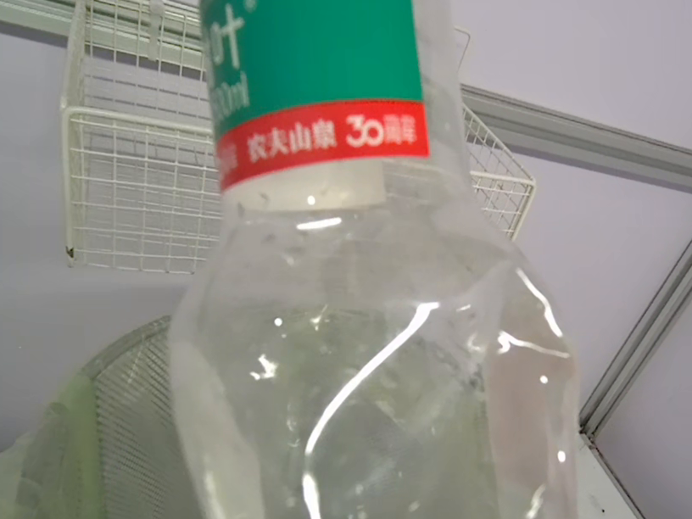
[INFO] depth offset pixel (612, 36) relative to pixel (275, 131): 44 centimeters.
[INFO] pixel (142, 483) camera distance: 35 centimeters.
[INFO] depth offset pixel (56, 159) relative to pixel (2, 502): 24 centimeters.
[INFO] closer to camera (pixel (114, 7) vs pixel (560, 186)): Pixel (114, 7).
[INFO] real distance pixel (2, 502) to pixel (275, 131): 21 centimeters.
